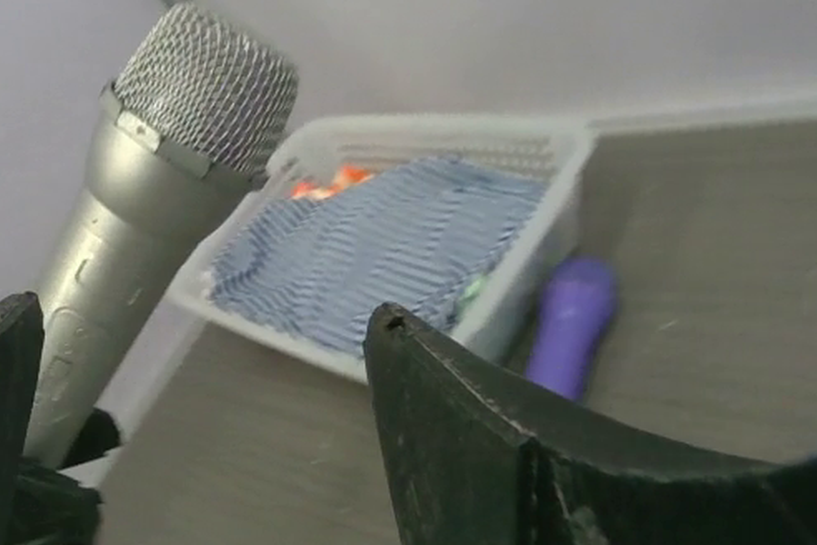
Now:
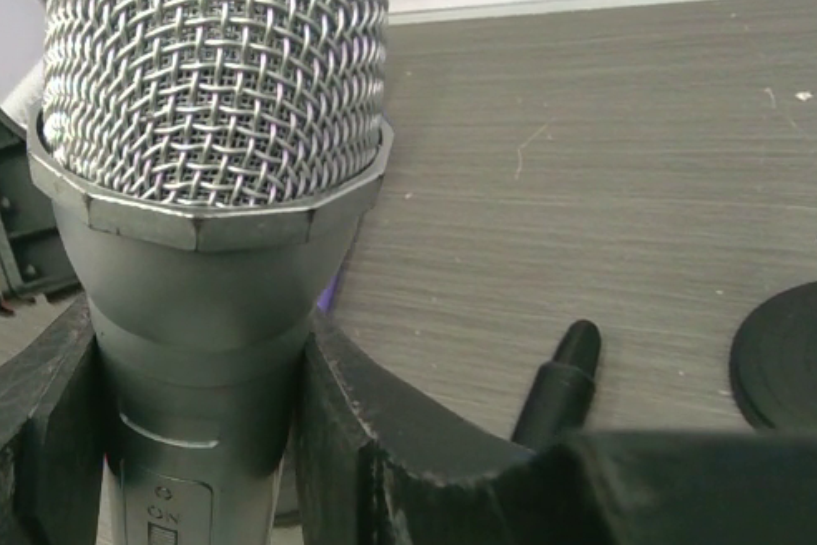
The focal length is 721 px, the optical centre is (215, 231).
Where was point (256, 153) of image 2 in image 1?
moved
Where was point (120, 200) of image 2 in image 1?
moved
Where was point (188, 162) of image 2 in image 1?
moved
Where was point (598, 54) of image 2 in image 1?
out of view
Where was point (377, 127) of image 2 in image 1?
moved
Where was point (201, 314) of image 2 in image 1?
moved
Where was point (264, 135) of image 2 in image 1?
moved
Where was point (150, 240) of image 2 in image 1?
moved
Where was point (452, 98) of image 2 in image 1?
[708, 216]
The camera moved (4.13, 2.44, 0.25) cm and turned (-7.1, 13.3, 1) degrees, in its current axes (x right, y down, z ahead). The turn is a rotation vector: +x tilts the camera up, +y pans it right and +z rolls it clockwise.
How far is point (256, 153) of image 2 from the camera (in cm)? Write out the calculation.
In image 1: it moved, so can't triangulate
Estimated depth: about 8.3 cm
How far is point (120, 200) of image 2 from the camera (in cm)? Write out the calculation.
In image 1: it moved, so can't triangulate
Estimated depth: about 8.5 cm
